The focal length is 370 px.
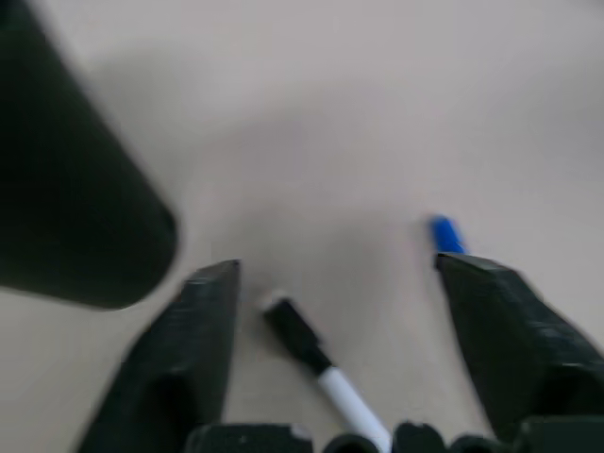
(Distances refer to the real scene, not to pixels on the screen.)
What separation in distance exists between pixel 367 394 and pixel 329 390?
15mm

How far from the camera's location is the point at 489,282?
0.08 meters

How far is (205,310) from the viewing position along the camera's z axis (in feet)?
0.23

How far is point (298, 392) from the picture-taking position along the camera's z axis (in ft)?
0.48

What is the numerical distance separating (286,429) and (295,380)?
0.10m

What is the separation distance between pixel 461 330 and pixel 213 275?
0.06 m

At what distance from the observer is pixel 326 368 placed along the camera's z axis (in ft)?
0.48

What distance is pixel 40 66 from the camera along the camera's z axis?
0.09 metres

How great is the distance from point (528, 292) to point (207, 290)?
2.50 inches

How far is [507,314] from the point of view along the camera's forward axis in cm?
6.9

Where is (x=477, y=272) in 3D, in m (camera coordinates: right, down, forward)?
(0.039, 0.010, 0.082)

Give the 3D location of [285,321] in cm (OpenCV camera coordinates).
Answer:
(-0.7, 3.9, 15.5)

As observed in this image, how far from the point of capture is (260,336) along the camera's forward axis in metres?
0.16

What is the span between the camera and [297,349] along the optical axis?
152mm

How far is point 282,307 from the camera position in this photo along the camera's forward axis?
15.8 cm

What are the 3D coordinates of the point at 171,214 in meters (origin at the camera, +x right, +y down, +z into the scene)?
(-0.060, -0.006, 0.171)

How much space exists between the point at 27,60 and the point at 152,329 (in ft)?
0.24

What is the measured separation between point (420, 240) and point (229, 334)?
112mm
